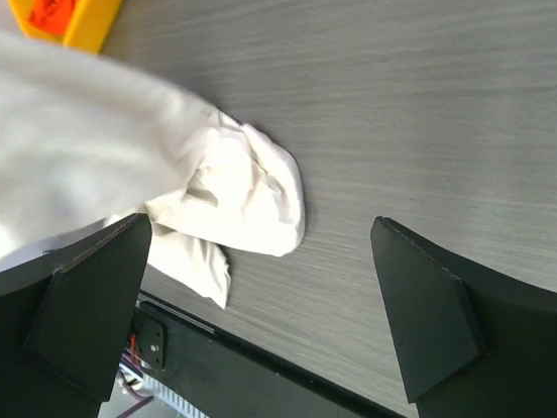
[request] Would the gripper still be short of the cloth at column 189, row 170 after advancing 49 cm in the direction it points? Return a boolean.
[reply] False
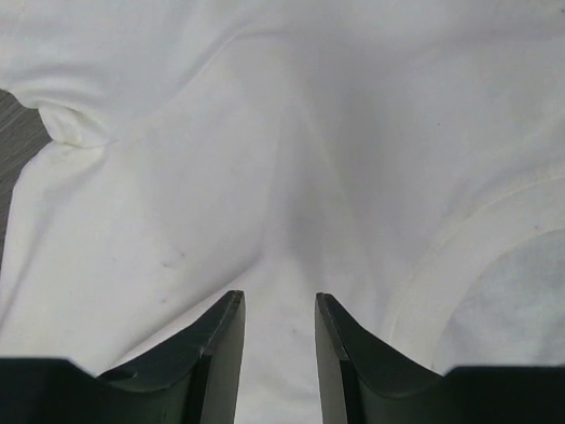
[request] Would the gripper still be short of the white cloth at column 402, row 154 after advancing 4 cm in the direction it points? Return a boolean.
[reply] True
